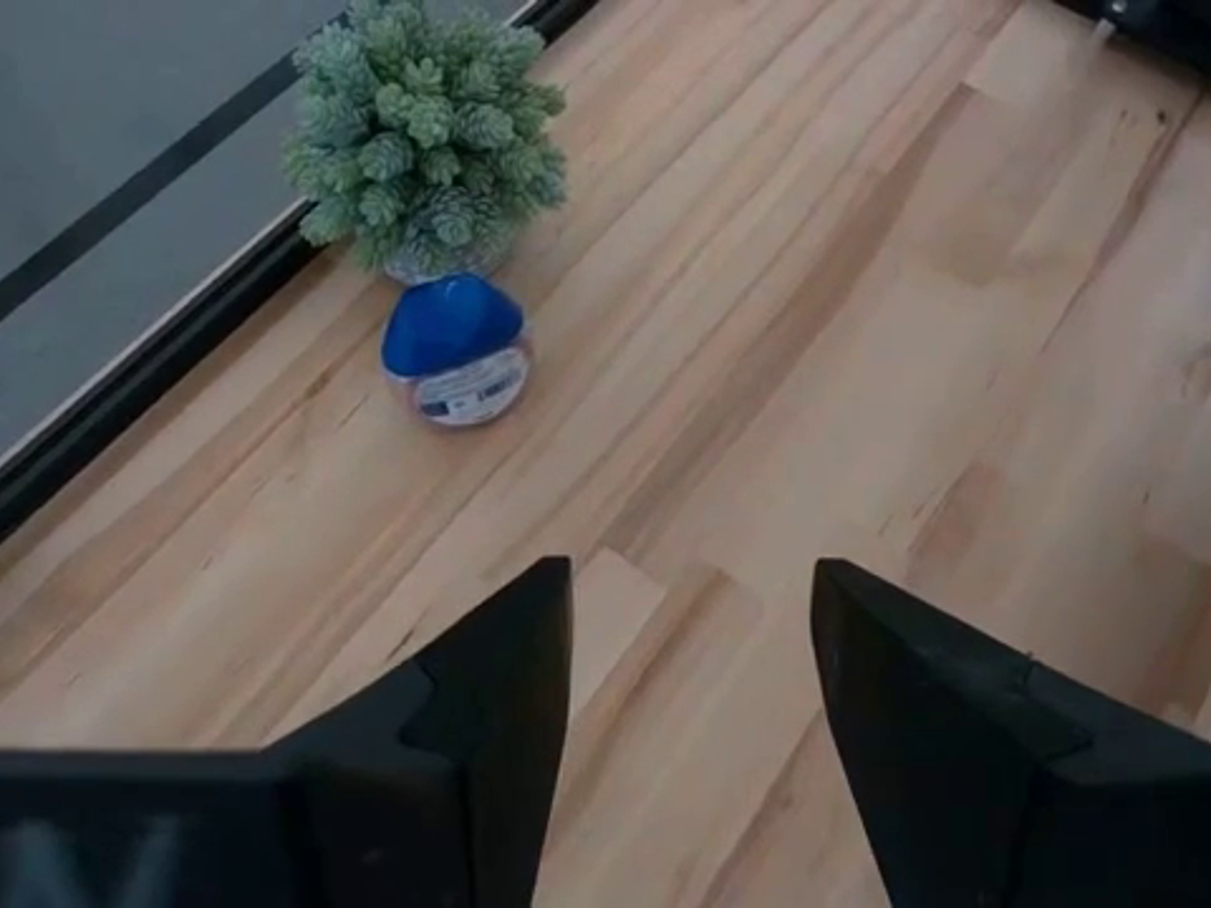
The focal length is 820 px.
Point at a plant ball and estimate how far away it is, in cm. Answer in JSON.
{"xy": [427, 127], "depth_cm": 37.3}
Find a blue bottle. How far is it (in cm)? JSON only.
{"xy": [455, 351], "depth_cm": 38.4}
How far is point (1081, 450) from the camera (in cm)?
46.0
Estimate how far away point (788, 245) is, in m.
0.511
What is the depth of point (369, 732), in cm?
6.2
